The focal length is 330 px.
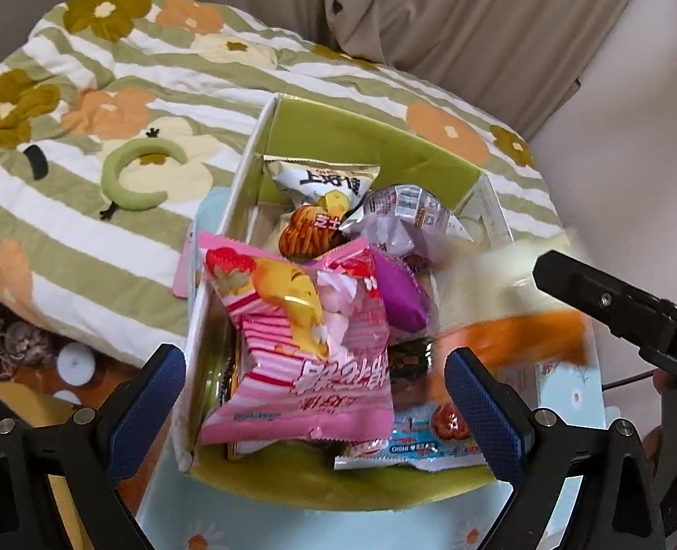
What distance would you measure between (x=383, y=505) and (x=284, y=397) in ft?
0.274

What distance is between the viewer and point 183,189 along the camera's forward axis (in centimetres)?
54.2

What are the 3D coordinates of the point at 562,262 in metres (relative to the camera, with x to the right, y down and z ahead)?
(0.100, -0.004, 0.120)

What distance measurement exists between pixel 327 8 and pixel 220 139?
0.672m

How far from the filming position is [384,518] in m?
0.247

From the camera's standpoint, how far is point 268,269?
144 mm

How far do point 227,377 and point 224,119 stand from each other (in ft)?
2.180

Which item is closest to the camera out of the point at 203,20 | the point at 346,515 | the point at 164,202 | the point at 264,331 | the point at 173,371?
the point at 173,371

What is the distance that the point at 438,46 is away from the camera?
1033 mm

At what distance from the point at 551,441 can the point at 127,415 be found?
0.107 metres

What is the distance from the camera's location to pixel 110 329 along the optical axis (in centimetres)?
43.4

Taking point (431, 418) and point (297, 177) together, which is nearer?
point (431, 418)

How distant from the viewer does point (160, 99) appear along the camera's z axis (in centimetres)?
62.2

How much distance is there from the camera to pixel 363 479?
175 millimetres

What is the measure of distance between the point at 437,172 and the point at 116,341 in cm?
53.8

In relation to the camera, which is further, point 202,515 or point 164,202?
point 164,202

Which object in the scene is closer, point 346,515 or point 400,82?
point 346,515

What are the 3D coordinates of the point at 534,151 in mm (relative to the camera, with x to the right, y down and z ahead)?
(920, -554, 1226)

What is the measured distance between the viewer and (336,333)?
0.162 meters

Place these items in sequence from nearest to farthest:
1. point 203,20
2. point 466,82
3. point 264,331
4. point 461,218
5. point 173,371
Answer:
point 173,371 → point 264,331 → point 461,218 → point 203,20 → point 466,82

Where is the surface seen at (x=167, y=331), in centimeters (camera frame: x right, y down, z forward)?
(-26.5, 9.1, 45.0)

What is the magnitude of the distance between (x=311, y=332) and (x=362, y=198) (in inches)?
6.80

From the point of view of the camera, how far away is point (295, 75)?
0.794m
